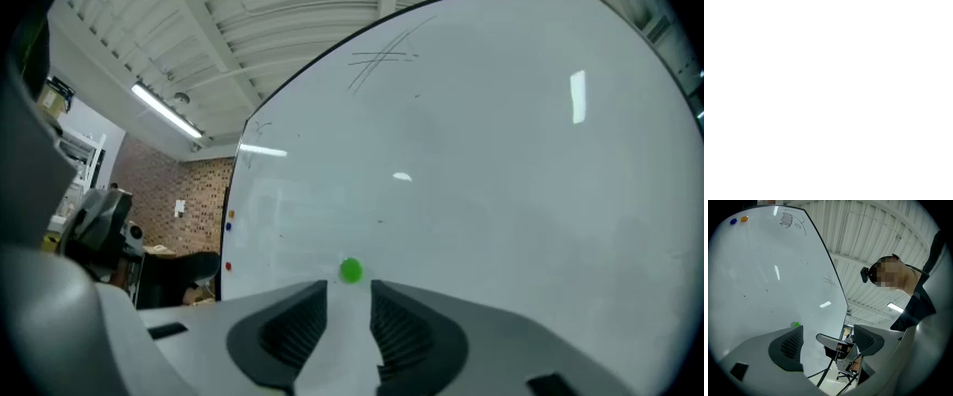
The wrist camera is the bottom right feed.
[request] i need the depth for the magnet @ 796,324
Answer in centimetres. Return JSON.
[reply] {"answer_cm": 20.5}
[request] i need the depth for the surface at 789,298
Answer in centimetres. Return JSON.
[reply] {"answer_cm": 18.4}
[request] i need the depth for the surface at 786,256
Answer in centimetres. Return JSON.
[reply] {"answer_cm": 14.7}
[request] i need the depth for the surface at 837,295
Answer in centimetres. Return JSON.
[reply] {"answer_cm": 48.7}
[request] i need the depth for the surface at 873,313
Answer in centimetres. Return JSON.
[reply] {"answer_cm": 220.3}
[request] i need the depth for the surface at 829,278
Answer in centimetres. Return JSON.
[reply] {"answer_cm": 36.1}
